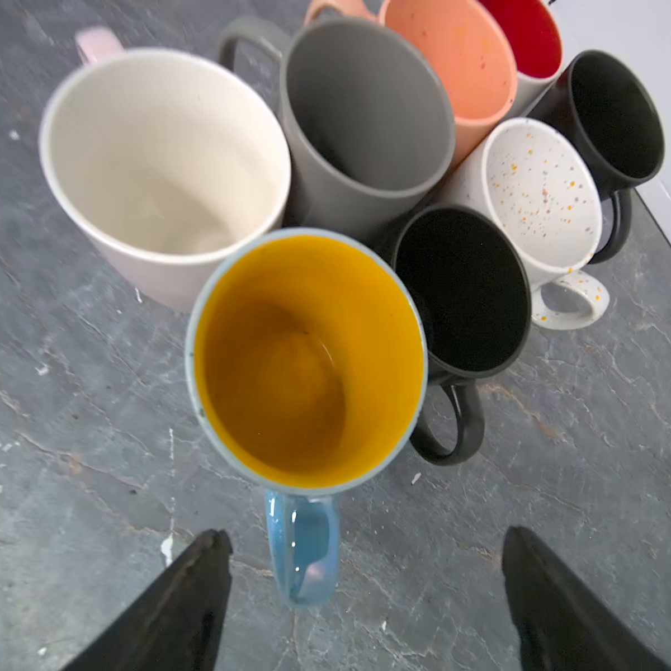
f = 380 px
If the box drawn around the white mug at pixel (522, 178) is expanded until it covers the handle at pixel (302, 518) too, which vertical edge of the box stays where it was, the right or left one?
Right
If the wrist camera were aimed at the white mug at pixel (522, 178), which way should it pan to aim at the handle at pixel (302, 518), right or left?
Left
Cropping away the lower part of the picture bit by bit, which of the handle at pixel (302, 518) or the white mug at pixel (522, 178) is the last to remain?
The white mug
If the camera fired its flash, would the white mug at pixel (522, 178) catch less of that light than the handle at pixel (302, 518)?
Yes
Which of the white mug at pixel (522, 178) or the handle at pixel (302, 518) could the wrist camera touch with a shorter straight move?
The handle
